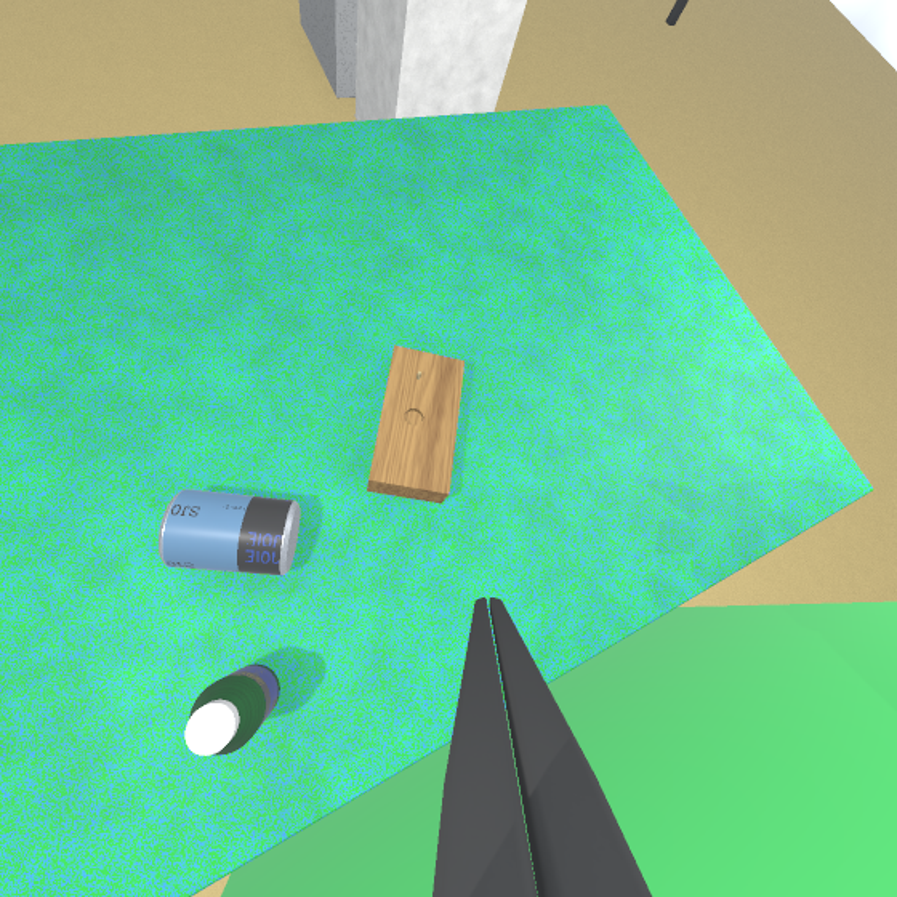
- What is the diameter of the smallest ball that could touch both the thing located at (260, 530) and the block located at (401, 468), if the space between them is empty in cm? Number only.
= 7.4
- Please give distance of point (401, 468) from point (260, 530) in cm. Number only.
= 15.5
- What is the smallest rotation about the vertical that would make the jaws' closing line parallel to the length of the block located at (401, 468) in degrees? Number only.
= 82
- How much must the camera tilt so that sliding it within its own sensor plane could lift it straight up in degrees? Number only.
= 66
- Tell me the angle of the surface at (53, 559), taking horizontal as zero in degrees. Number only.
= 0
